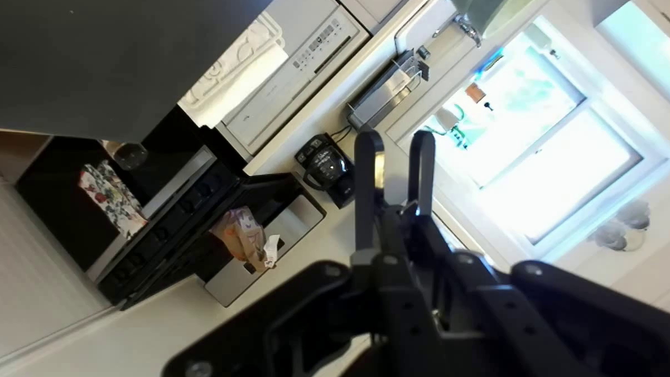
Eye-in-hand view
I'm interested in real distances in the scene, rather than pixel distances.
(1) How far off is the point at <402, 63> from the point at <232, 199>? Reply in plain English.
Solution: A straight line from the point at <232, 199> to the point at <402, 63> would be 3.0 feet long.
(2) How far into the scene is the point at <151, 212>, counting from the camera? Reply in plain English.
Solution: In this image, the depth of the point at <151, 212> is roughly 5.3 feet.
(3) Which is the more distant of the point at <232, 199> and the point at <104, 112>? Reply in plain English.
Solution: Comparing the point at <232, 199> with the point at <104, 112>, the object at greater depth is the point at <232, 199>.
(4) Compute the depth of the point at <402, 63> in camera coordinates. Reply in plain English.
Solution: Measured from the camera, the point at <402, 63> is 5.7 feet away.
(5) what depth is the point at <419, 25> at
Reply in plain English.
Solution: Along the camera's viewing axis, the point at <419, 25> is 5.2 feet out.
